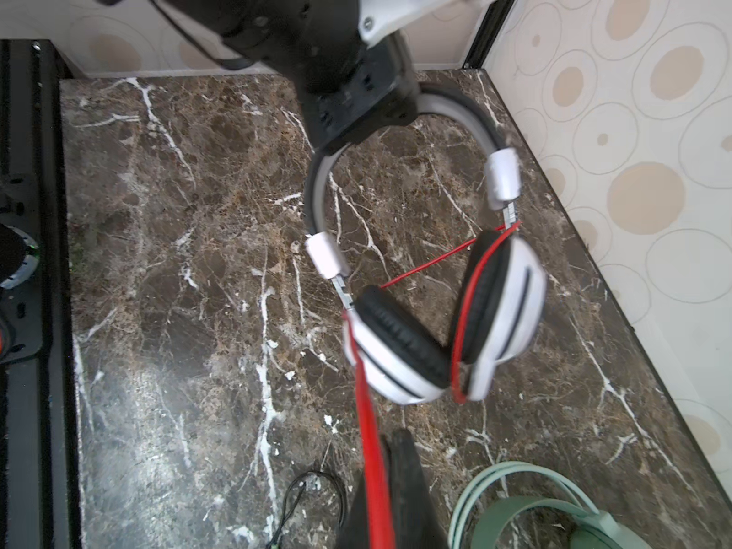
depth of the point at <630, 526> 36 centimeters
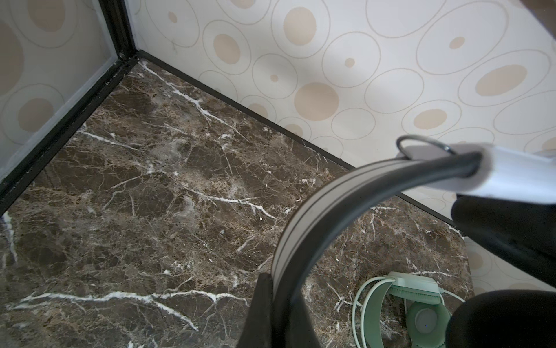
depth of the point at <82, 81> 39 centimeters
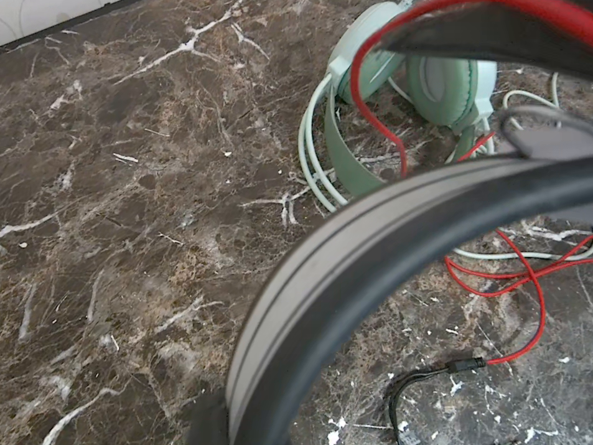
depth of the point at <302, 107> 47 centimeters
